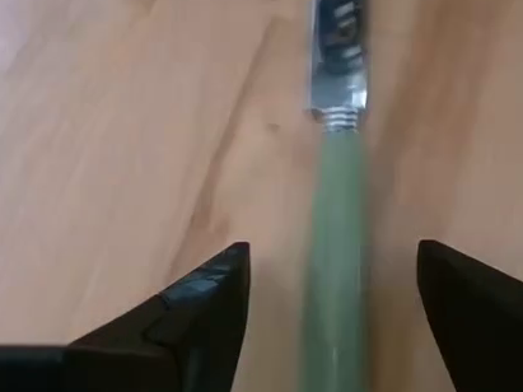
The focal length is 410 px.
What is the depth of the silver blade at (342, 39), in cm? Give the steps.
True size ≈ 1.6 cm
Edge pixels: (312, 39), (363, 39)
Apparent size = 363 − 312 = 51 px
Distance from the camera = focal length × true size ÷ apparent size = 410 × 1.6 ÷ 51 = 12.9 cm
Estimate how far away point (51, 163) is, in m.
0.136
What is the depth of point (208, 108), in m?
0.134
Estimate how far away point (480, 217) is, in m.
0.108
